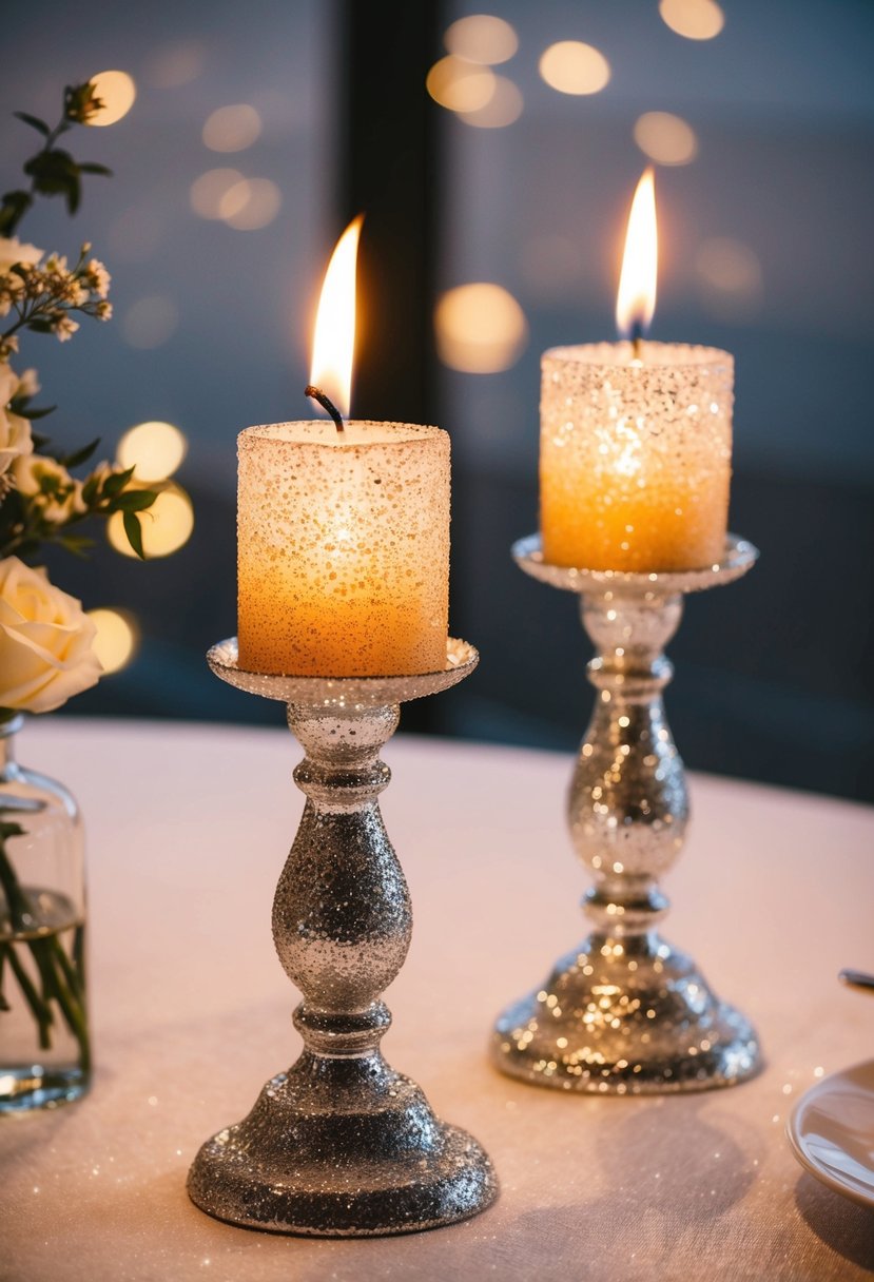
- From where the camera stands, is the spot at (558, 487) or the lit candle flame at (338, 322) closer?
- It looks like the lit candle flame at (338, 322) is nearer.
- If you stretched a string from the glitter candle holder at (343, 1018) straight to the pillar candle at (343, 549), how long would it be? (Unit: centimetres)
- Approximately 15.8 cm.
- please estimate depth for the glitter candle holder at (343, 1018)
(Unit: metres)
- Estimated at 0.923 m.
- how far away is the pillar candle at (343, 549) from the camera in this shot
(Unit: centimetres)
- The camera is 87.3 cm from the pillar candle at (343, 549).
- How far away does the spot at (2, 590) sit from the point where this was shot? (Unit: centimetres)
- Around 95.2 cm.
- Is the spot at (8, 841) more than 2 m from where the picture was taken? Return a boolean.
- False
